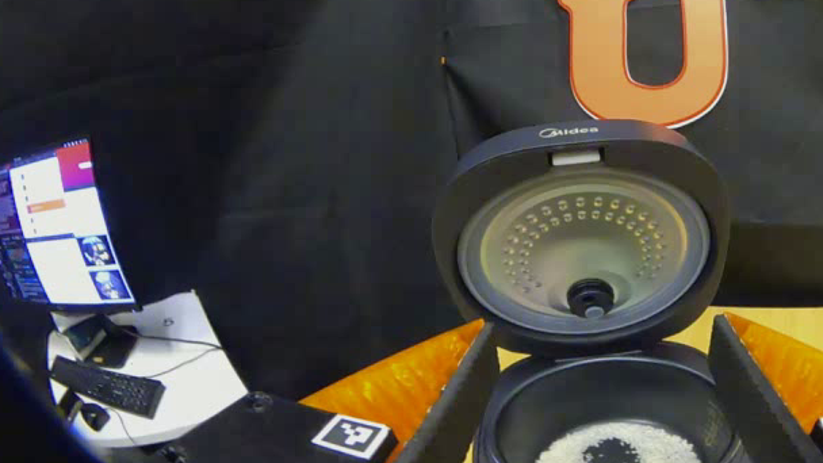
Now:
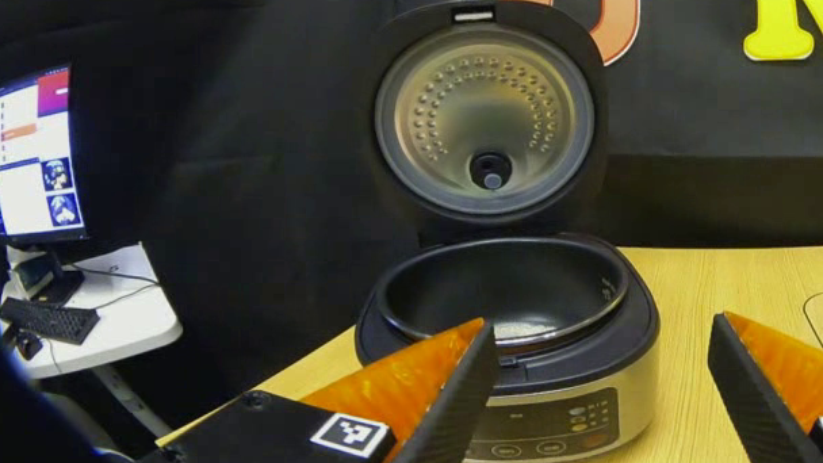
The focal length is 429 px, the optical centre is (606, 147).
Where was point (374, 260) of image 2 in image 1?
[439, 304]
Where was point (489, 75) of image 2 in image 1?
[591, 212]
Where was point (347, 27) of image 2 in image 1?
[395, 65]
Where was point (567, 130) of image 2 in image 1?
[677, 257]
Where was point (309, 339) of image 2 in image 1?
hidden
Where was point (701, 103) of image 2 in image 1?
[795, 166]
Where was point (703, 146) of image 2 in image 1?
[794, 211]
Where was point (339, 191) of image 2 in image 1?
[400, 239]
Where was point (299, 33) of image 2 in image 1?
[343, 74]
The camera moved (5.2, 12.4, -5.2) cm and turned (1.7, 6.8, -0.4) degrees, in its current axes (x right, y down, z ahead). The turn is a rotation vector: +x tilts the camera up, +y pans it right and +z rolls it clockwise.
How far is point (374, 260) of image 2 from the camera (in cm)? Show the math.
In image 1: (439, 304)
Lens distortion: too large to triangulate
Depth ≈ 81.3 cm
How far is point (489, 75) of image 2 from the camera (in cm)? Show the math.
In image 1: (591, 212)
Lens distortion: too large to triangulate
Depth ≈ 33.5 cm
